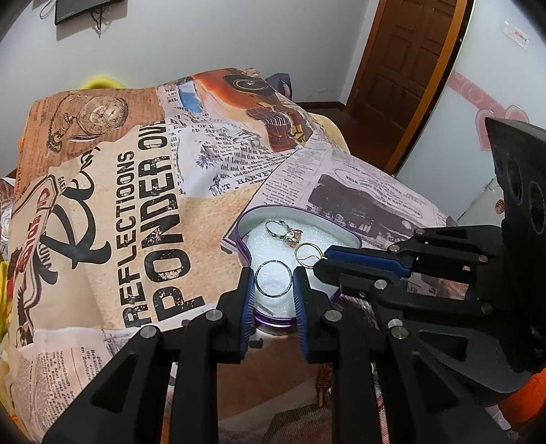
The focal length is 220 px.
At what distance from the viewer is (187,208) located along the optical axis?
204 millimetres

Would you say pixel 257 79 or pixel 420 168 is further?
pixel 420 168

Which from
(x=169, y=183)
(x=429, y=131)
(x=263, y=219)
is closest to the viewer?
(x=263, y=219)

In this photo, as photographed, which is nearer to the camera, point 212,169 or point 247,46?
point 212,169

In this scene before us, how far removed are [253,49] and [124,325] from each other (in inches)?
61.95

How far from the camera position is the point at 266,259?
16.8 centimetres

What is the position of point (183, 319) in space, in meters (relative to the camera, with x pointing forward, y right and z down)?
(0.145, -0.068, 0.074)

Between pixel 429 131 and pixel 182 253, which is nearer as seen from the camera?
pixel 182 253

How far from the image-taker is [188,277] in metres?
0.170

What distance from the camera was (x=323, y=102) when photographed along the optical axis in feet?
6.141

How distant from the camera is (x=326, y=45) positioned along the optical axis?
4.380 ft

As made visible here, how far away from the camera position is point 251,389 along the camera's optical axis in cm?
11.7

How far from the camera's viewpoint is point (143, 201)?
200 millimetres

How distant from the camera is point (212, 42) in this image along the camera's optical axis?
948mm

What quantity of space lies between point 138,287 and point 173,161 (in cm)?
15.5

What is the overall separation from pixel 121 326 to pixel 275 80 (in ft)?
4.867

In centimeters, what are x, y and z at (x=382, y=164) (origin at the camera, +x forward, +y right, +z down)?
(150.4, 84.9, -44.6)

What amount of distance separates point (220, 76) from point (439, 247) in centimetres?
69.7

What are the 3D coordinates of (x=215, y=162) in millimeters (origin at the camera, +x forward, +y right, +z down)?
(247, -69, -71)

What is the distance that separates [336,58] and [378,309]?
2.105 metres

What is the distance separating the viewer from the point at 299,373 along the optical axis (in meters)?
0.128

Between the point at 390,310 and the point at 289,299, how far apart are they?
0.234 feet

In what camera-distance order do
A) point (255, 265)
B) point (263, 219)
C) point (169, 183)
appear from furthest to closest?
point (169, 183)
point (263, 219)
point (255, 265)
